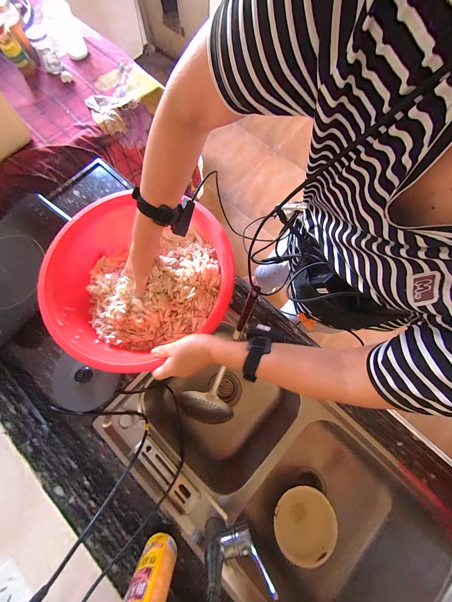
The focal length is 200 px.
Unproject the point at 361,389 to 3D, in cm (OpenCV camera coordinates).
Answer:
(17.1, 11.2, 25.6)

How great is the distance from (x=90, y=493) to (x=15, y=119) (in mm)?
1081

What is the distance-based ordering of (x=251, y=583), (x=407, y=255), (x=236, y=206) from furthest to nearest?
(x=236, y=206) → (x=251, y=583) → (x=407, y=255)

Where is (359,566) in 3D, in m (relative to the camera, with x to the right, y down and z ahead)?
(0.343, 0.683, 0.521)

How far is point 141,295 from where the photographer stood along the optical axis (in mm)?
435

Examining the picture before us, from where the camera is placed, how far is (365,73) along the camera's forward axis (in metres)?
0.157

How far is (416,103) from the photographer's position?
0.478 feet

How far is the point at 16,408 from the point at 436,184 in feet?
2.483

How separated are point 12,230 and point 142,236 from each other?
44.7 centimetres

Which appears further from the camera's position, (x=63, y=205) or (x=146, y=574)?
(x=63, y=205)

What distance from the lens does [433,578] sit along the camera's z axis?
0.439 metres

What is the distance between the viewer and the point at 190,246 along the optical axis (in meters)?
0.484

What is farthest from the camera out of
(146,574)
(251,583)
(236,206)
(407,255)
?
(236,206)

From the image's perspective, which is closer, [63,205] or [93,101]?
[63,205]

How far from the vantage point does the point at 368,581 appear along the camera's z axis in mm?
492

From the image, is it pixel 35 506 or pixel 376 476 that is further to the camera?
pixel 376 476

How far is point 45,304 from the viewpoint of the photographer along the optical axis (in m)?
0.408

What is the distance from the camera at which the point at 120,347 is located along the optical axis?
455mm

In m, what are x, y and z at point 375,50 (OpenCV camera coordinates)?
(0.105, -0.175, 0.142)

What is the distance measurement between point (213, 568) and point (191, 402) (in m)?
0.283

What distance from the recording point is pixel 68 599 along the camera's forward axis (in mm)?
307

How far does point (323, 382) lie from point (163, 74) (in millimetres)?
2861

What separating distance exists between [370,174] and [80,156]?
895mm
